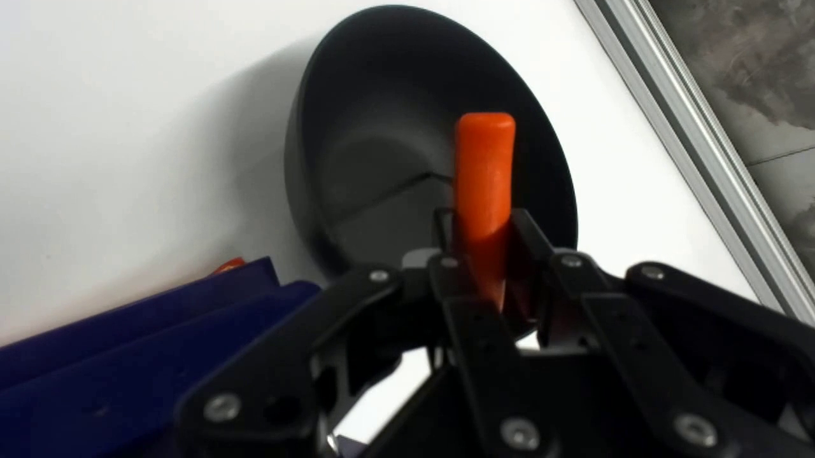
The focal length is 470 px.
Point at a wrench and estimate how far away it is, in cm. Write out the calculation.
Position in the image: (485, 159)
Endpoints: (455, 206), (510, 208)
Size in pixels = √((510 - 455)² + (208 - 206)²) = 55 px
Actual size ≈ 1.8 cm
Distance = focal length · actual size / size in pixels = 470 · 1.8 / 55 = 15.4 cm
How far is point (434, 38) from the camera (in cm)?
26.7
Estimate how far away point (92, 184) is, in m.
0.200
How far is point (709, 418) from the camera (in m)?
0.069
